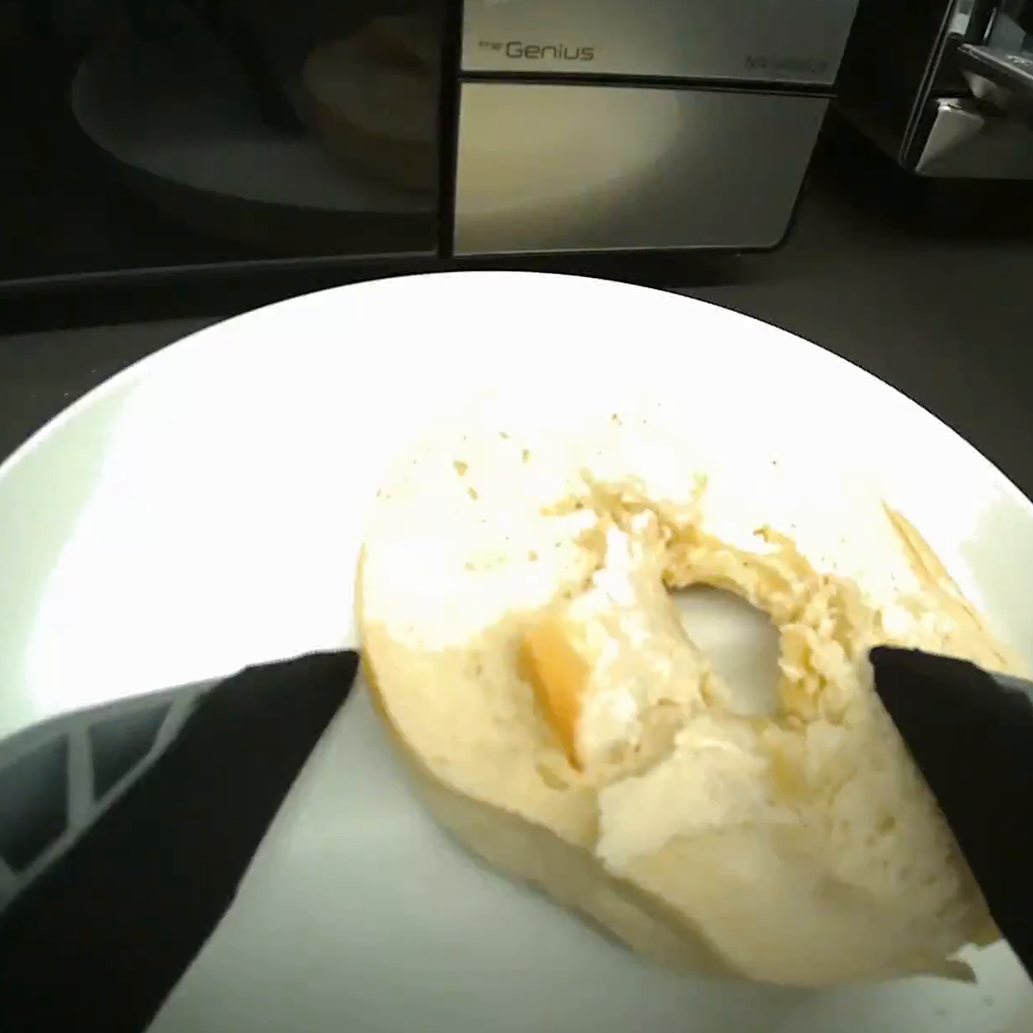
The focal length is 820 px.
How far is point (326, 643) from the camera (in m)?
0.12
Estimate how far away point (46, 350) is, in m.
0.17
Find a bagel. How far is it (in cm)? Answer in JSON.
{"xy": [571, 737], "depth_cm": 9.7}
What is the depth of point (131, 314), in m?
0.17
